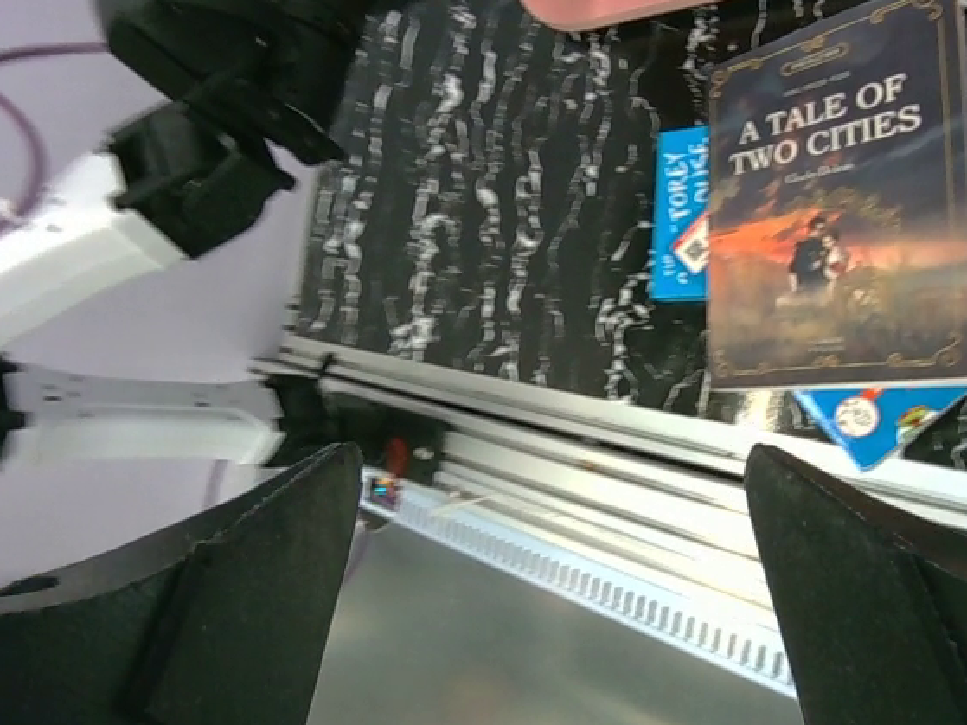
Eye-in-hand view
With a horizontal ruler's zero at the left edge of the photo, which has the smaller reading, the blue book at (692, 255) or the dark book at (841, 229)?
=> The blue book.
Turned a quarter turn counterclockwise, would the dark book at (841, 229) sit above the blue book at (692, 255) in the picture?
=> Yes.
